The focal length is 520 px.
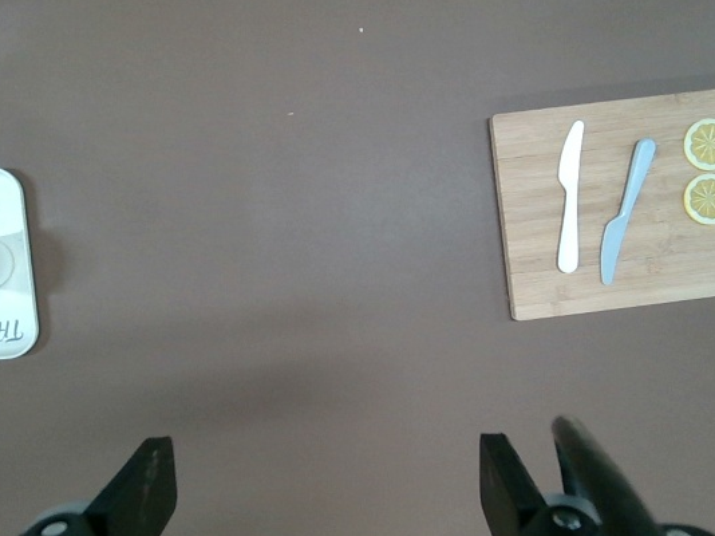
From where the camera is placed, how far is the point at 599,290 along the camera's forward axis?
0.59 metres

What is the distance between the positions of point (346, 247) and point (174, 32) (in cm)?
31.9

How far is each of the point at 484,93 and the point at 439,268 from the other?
8.32 inches

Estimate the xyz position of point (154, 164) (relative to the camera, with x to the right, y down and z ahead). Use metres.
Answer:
(-0.235, -0.121, 0.598)

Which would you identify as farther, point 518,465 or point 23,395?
point 23,395

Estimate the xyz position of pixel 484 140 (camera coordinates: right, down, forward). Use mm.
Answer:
(148, -150, 600)

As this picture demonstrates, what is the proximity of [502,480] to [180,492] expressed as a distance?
587 millimetres

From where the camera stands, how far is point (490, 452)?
13.8 centimetres

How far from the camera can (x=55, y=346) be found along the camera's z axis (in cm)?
60.6

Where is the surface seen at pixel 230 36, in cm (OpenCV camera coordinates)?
(-14.7, -26.9, 59.3)

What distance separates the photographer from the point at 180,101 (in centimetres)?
59.5

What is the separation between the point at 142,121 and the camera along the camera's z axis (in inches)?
23.47

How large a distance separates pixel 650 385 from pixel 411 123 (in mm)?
418

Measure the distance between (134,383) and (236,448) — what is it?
0.14 m

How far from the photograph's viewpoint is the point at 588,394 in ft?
2.01

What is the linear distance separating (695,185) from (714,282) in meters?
0.12

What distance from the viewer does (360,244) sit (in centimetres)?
60.4

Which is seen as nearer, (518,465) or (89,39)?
(518,465)

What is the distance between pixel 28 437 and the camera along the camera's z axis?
24.00 inches

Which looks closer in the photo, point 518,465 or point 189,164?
point 518,465

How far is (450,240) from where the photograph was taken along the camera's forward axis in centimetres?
60.4
